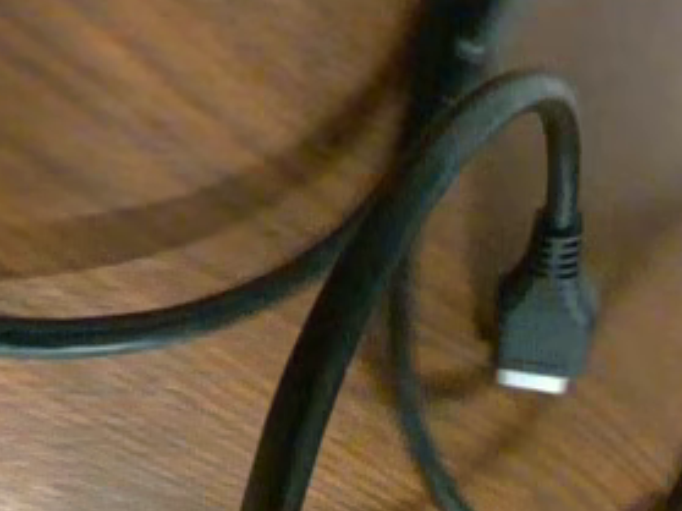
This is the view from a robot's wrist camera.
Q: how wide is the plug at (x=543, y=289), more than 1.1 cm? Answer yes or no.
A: yes
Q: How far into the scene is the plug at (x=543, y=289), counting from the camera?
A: ~17.7 cm
